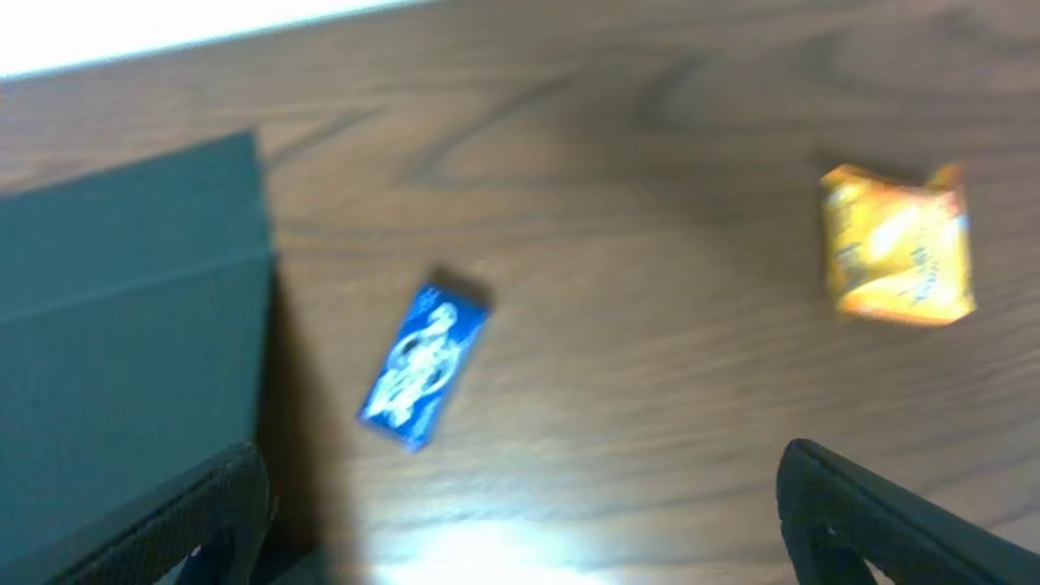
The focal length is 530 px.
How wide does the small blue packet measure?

~3.6 centimeters

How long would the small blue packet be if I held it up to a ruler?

~7.8 centimeters

